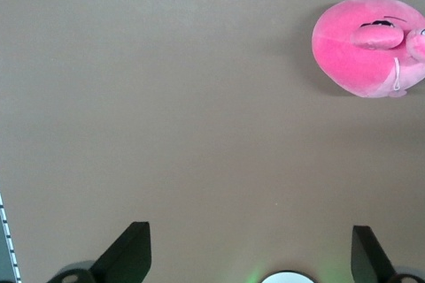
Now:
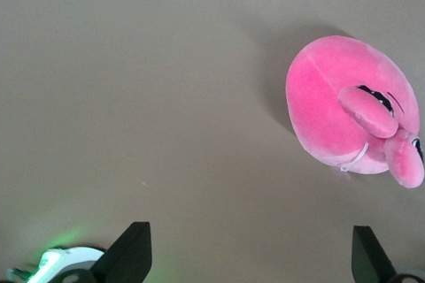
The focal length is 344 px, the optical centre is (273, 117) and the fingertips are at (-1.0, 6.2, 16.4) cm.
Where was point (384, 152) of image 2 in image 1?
[411, 54]
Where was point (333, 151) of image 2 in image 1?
[379, 81]
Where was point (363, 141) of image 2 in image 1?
[392, 59]
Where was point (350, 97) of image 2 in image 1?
[357, 36]
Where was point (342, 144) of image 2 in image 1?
[380, 71]
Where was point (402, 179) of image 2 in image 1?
out of view
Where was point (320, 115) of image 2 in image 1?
[352, 64]
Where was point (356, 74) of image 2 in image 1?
[354, 22]
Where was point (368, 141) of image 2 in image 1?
[394, 56]
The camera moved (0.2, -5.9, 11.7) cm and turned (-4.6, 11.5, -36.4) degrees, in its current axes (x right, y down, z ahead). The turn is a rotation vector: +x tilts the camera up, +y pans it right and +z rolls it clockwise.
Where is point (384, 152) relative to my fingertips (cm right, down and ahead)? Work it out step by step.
Same point in image 1: (411, 54)
Lens distortion: small
With the camera's turn undone = (411, 54) rotated by (4.6, -11.5, 36.4) degrees = (358, 101)
Shift in y = 101 - 152 = -51 px
Pixels from centre = 101 - 117 = -16 px
Depth = (focal length * move down - pixels from centre * move ahead) / shift = (344 * (-5.9) - (-16) * 11.7) / (-51) = (-2029.6 - (-187.2)) / (-51) = -1842.4 / (-51) = 36.1 cm
Right of the camera = (x - centre x) * depth / focal length = (384 - 273) * 36.1 / 344 = 11.6 cm
Down from the camera = (y - centre y) * depth / focal length = (152 - 117) * 36.1 / 344 = 3.7 cm
From the fingertips = (right, down, depth) - fingertips = (11.6, 3.7, 36.1) - (-1.0, 6.2, 16.4) = (12.6, -2.5, 19.7) cm
Between the fingers? no
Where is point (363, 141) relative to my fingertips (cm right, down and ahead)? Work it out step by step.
Same point in image 1: (392, 59)
Lens distortion: small
With the camera's turn undone = (392, 59) rotated by (4.6, -11.5, 36.4) degrees = (342, 94)
Shift in y = 94 - 141 = -47 px
Pixels from centre = 94 - 117 = -23 px
Depth = (focal length * move down - pixels from centre * move ahead) / shift = (344 * (-5.9) - (-23) * 11.7) / (-47) = (-2029.6 - (-269.1)) / (-47) = -1760.5 / (-47) = 37.5 cm
Right of the camera = (x - centre x) * depth / focal length = (363 - 273) * 37.5 / 344 = 9.8 cm
Down from the camera = (y - centre y) * depth / focal length = (141 - 117) * 37.5 / 344 = 2.6 cm
From the fingertips = (right, down, depth) - fingertips = (9.8, 2.6, 37.5) - (-1.0, 6.2, 16.4) = (10.8, -3.6, 21.1) cm
Between the fingers? no
